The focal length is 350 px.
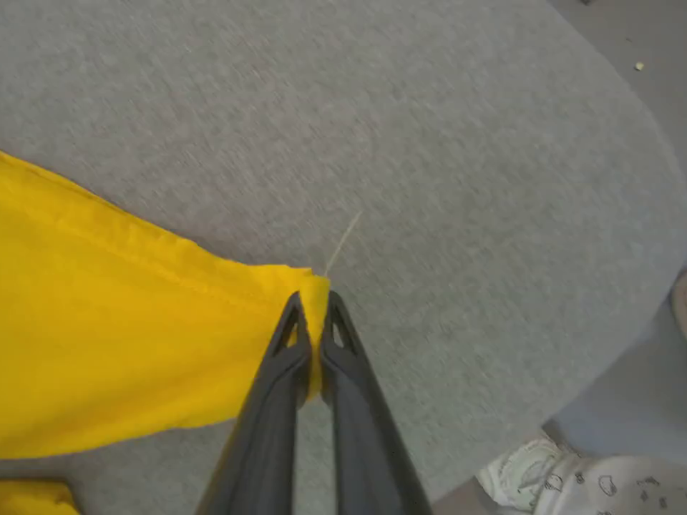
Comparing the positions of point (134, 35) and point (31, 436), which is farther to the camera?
point (134, 35)

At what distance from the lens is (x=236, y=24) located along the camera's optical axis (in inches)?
6.07

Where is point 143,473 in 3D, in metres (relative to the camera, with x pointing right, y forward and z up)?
(-0.075, 0.125, -0.082)

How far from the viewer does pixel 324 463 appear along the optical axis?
135 mm

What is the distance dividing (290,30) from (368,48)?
0.120 feet

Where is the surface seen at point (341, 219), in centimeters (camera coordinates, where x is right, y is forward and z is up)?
(-0.1, 14.0, 1.5)

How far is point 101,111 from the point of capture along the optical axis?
0.142 metres

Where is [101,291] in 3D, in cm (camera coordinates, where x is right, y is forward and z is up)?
(-8.9, 12.2, -1.3)

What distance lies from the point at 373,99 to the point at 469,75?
0.045 meters

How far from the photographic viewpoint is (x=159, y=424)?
124 mm

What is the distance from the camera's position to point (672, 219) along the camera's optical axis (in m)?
0.158

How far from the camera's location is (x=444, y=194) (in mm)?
146

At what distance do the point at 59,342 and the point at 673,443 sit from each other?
0.639 meters

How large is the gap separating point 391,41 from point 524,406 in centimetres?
16.5

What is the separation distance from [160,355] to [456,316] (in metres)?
0.112

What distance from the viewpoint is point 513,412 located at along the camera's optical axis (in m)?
0.144

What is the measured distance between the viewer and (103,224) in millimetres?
126

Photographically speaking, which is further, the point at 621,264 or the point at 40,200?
the point at 621,264

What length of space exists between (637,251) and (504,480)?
36.0cm

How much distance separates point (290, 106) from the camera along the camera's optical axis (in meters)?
0.147

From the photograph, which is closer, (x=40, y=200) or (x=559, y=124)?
(x=40, y=200)
